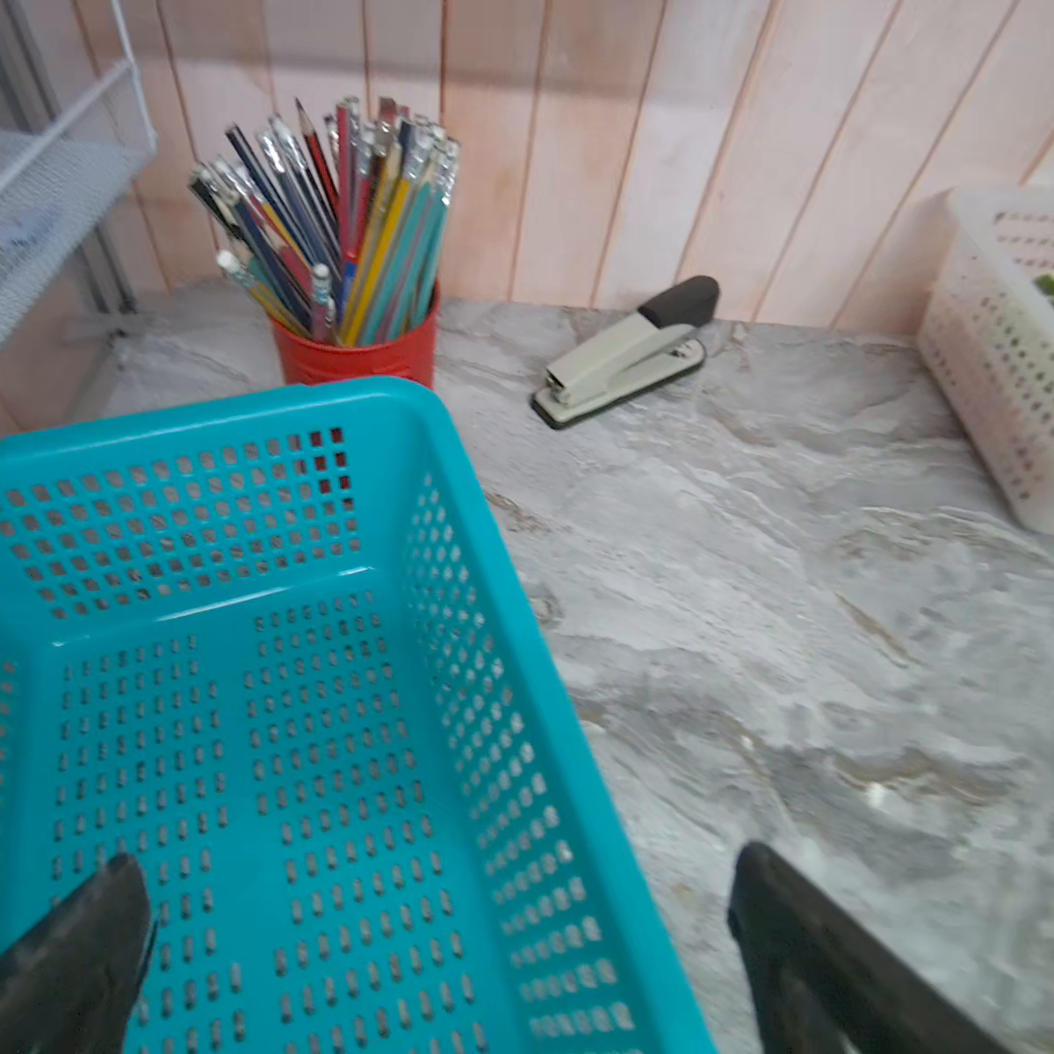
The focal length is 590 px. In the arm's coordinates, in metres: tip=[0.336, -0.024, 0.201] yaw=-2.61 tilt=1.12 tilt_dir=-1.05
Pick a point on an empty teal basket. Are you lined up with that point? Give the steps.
Empty teal basket: at (197, 420)
Spot straight below the gripper: (427, 973)
Error right in the image: about -0.106 m
Error up in the image: about 0.189 m
Image right, in the arm's axes = (cos(yaw), sin(yaw)) = (cos(-2.61), sin(-2.61)) = (-0.862, -0.507)
Image up, in the arm's axes = (-sin(yaw), cos(yaw)) = (0.507, -0.862)
Move = error right * image right + error up * image up = -0.106 * (-0.862, -0.507) + 0.189 * (0.507, -0.862) = (0.187, -0.109) m
Goal = tip + move = (0.336, -0.024) + (0.187, -0.109) = (0.523, -0.133) m
Distance to move = sqrt(0.187^2 + (-0.109)^2) = 0.216 m
Lined up (within 0.02 m)? 0.216 >= 0.02, so no
